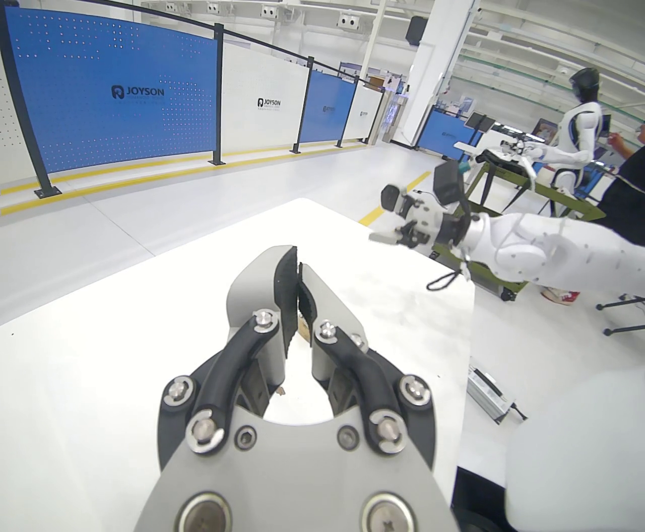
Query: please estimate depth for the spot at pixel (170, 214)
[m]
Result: 1.628 m.
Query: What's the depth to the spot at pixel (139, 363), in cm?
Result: 31.2 cm.
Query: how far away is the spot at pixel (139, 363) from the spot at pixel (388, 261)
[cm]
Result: 57.3 cm.
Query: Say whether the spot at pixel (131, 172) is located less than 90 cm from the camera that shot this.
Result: No.
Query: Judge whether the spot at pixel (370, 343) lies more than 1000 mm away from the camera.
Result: No.
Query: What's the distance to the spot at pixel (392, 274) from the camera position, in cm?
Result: 60.0 cm.
